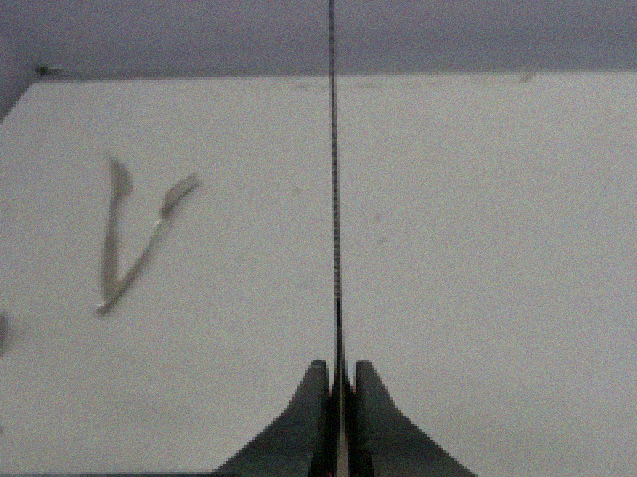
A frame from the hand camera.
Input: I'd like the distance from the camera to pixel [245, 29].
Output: Around 698 mm
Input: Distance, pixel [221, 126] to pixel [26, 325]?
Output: Around 278 mm
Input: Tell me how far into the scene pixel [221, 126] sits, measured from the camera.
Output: Around 658 mm
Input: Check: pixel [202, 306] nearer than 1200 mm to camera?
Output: Yes
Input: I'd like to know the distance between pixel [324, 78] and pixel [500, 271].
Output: Around 315 mm
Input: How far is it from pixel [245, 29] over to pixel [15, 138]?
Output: Around 322 mm
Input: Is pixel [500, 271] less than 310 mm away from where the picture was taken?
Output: No
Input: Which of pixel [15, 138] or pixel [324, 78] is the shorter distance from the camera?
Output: Pixel [324, 78]
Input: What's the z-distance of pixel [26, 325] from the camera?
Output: Around 564 mm
